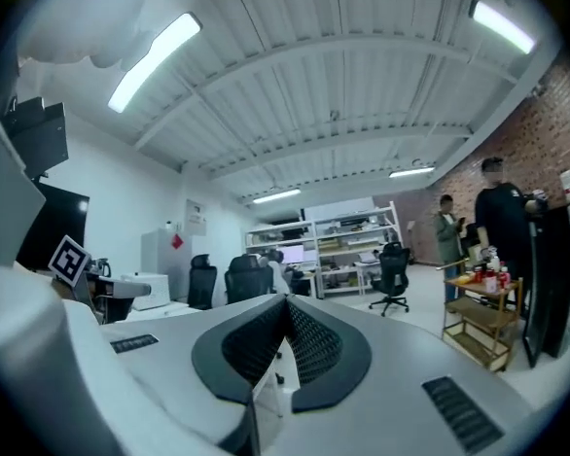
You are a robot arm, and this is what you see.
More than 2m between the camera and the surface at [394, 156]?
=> yes
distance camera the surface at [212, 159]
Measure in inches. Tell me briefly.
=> Relative to the camera, the surface at [212, 159] sits at a depth of 125in.
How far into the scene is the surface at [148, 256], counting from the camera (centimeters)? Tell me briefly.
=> The surface at [148, 256] lies at roughly 167cm from the camera.
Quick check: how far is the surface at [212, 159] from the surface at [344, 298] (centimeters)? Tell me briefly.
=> The segment joining the surface at [212, 159] and the surface at [344, 298] has a length of 518cm.
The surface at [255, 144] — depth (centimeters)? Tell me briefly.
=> From where the picture was taken, the surface at [255, 144] is about 289cm away.
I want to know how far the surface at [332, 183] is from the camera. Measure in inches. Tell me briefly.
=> The depth of the surface at [332, 183] is 193in.
